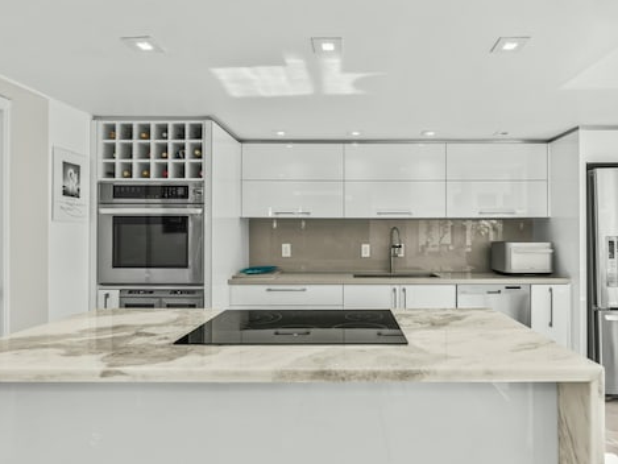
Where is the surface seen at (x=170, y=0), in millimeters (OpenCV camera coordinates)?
(-486, -815, 1927)

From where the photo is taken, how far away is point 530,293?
430cm

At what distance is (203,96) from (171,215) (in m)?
1.00

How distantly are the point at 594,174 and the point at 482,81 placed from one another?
178 centimetres

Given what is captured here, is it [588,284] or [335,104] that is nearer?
[335,104]

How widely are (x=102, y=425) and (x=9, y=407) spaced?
265mm

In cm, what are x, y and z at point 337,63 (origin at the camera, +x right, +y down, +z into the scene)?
(14, -81, 262)

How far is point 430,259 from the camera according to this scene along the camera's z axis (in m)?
5.01

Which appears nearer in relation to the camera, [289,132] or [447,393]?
[447,393]

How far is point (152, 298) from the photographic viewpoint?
3960 millimetres

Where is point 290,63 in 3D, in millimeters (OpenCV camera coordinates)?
(-88, -814, 2633)

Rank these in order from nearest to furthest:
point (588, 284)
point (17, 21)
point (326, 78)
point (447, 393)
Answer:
point (447, 393)
point (17, 21)
point (326, 78)
point (588, 284)

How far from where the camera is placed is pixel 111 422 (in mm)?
1582

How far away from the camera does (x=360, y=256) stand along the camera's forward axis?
199 inches

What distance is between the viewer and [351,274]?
479cm

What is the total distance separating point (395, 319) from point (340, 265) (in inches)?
118

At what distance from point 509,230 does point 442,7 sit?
344 centimetres

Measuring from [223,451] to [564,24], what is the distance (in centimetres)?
197

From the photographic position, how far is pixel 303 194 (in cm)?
469

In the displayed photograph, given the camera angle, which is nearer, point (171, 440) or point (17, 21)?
point (171, 440)

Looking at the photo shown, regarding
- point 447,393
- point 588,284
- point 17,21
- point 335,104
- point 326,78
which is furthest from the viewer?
point 588,284

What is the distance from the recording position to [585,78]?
3078 millimetres

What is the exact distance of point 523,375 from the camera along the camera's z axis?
1318 millimetres
